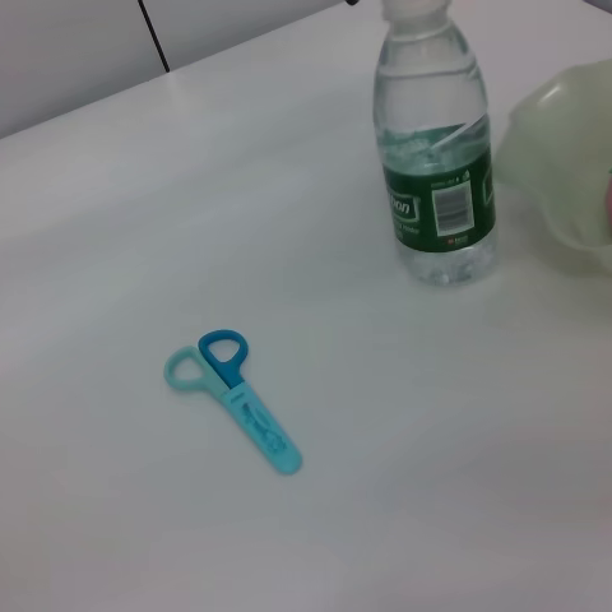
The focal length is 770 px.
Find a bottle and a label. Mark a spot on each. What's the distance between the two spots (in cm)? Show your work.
Bottle: at (431, 121), depth ≈ 39.2 cm
Label: at (443, 213), depth ≈ 42.1 cm
Difference across the image ≈ 4.5 cm
Depth difference = 42.1 - 39.2 = 2.9 cm
Total distance = √(difference across the image² + depth difference²) = √(4.5² + 2.9²) = 5.4 cm
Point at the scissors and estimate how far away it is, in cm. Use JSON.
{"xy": [222, 379], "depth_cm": 44.3}
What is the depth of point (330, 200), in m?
0.557
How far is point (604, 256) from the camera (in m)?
0.381
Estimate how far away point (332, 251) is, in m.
0.514
